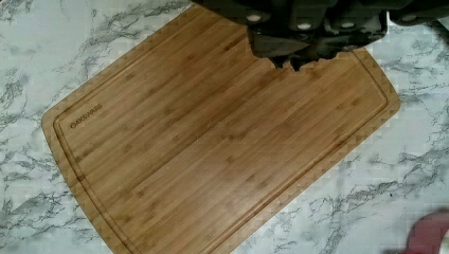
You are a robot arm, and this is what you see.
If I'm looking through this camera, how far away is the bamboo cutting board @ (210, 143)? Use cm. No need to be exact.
43 centimeters.
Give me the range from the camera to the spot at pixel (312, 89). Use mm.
436 millimeters.
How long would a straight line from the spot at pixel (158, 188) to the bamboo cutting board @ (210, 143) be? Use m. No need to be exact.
0.09 meters.
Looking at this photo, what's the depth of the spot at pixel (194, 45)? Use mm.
456 millimeters.
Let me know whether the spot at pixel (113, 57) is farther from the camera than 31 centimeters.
Yes.
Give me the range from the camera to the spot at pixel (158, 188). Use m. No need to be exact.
0.42 meters.
